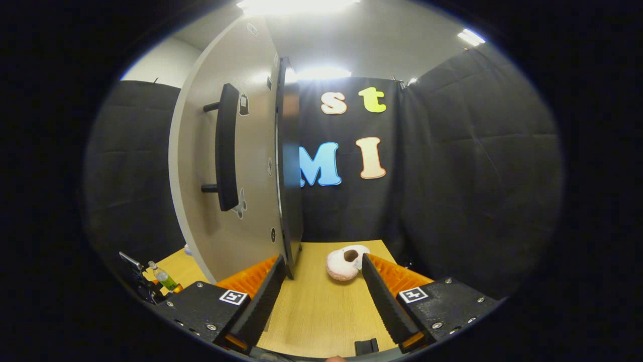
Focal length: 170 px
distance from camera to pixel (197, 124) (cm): 12.6
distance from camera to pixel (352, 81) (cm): 102.8
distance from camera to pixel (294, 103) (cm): 56.3
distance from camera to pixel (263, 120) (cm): 33.1
